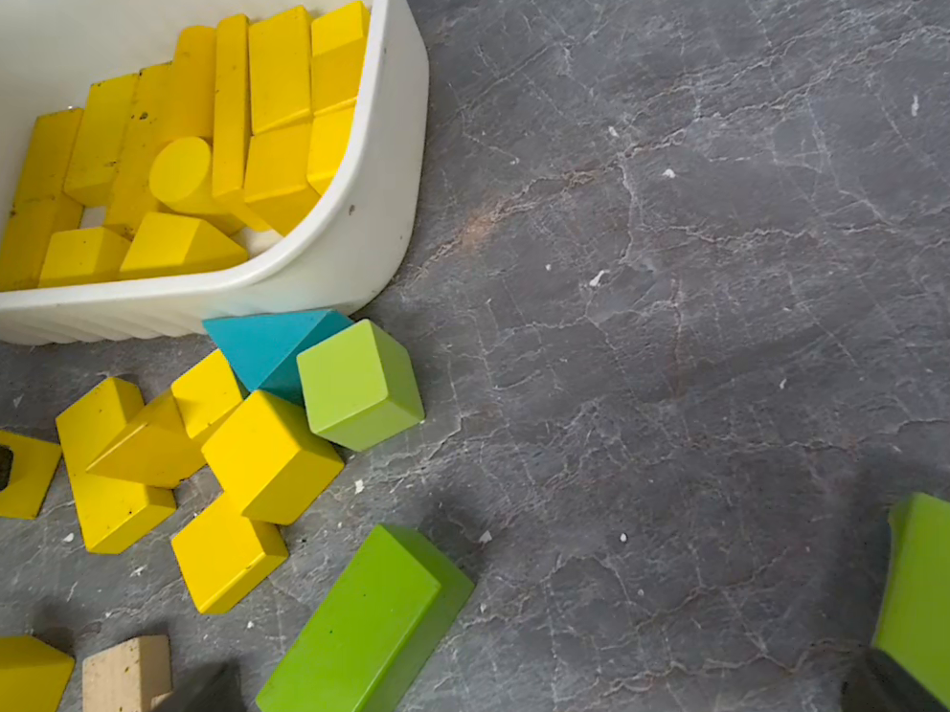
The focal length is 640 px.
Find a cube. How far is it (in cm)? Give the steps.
Position in the image: (360, 390)
Endpoints: (332, 337), (384, 439)
Size in pixels = √((384 − 332)² + (439 − 337)²) = 114 px
True size ≈ 3.8 cm
Depth = focal length × true size ÷ size in pixels = 640 × 3.8 ÷ 114 = 21.3 cm
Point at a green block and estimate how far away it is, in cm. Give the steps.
Position in the image: (367, 641)
Endpoints: (312, 617), (410, 684)
Size in pixels = √((410 − 312)² + (684 − 617)²) = 119 px
True size ≈ 3.6 cm
Depth = focal length × true size ÷ size in pixels = 640 × 3.6 ÷ 119 = 19.4 cm
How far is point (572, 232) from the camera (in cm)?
24.9
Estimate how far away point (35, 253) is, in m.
0.298
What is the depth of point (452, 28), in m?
0.302
